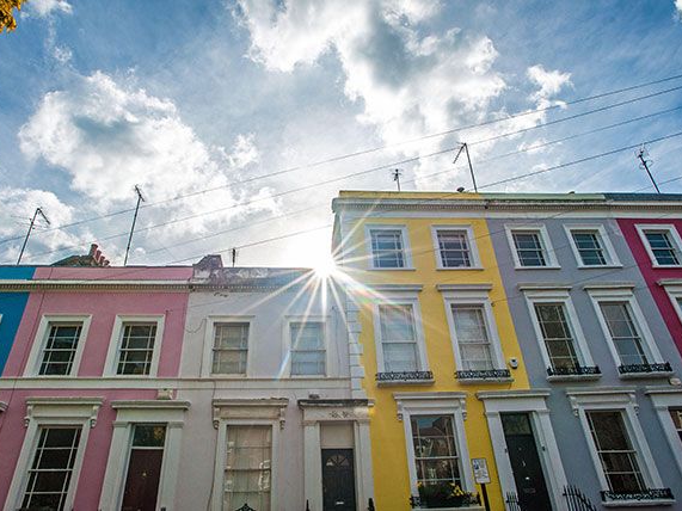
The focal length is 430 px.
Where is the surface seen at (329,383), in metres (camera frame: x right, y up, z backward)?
(-0.38, -4.01, -13.43)

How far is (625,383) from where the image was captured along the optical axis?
14027mm

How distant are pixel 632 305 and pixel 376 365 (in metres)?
9.48

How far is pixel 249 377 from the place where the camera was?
13420mm

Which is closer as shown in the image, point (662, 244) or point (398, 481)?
point (398, 481)

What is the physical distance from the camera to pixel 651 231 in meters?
17.6

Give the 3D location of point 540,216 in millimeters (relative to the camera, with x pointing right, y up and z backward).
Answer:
(7903, 1537, -17375)

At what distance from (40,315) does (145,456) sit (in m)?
6.14

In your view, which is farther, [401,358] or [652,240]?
[652,240]

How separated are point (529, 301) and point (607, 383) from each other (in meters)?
3.36

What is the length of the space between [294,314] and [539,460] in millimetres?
8611

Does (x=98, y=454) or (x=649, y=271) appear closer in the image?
(x=98, y=454)

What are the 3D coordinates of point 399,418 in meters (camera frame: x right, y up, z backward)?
(1.73, -4.86, -12.90)

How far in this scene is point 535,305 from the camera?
1535cm

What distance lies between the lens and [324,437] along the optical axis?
12841 mm

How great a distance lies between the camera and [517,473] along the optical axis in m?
12.6

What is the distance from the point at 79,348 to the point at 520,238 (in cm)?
1628

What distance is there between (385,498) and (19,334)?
12.6 meters

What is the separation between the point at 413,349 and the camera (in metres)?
14.3

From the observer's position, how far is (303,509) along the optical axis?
11706 millimetres

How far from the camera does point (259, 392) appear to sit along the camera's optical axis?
13.3m
